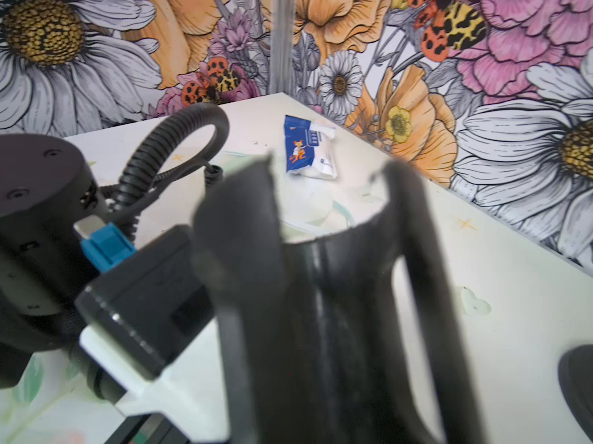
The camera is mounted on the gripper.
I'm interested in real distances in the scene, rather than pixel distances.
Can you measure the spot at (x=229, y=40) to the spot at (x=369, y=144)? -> 36.7 centimetres
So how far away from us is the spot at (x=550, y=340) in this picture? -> 25.9 centimetres
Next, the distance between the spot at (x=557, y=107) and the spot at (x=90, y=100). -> 71.8 centimetres
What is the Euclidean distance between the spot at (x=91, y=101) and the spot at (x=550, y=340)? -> 74.0 centimetres
